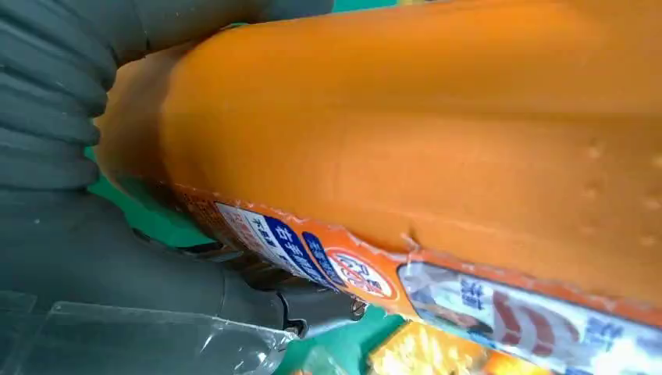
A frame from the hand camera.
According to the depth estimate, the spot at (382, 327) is 31.8 cm from the camera.
